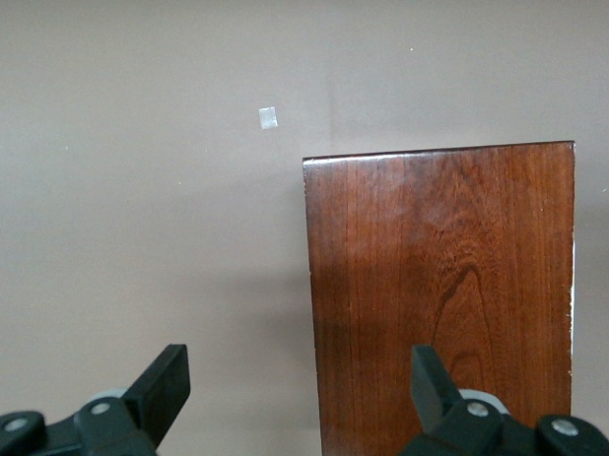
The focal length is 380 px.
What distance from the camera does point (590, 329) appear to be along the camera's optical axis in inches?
23.01

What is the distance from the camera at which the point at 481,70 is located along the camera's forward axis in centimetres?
54.4

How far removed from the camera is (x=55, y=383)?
636 mm

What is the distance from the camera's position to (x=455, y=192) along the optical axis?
0.362 meters

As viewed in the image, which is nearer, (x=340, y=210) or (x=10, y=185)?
(x=340, y=210)

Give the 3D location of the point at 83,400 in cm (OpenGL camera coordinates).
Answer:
(-37.2, -29.0, -63.7)

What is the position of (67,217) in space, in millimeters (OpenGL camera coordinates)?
(-374, 17, -600)

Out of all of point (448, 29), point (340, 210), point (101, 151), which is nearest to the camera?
point (340, 210)

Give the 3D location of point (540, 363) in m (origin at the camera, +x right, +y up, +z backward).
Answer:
(0.237, -0.137, -0.379)

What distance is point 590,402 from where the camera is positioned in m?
0.598

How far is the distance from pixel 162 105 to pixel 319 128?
0.784 feet

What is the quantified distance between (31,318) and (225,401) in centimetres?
34.8

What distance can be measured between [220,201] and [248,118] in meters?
0.131

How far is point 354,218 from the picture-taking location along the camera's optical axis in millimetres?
367

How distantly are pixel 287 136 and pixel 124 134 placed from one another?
248mm

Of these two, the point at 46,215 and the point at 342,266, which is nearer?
the point at 342,266

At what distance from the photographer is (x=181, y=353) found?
148 mm

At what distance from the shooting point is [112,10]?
0.557 metres

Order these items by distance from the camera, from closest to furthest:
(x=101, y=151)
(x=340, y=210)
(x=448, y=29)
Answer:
1. (x=340, y=210)
2. (x=448, y=29)
3. (x=101, y=151)

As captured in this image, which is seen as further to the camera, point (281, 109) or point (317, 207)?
point (281, 109)

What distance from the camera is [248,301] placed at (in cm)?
60.3

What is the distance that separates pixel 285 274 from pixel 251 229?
0.282 ft

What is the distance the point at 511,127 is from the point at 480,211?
0.872 feet
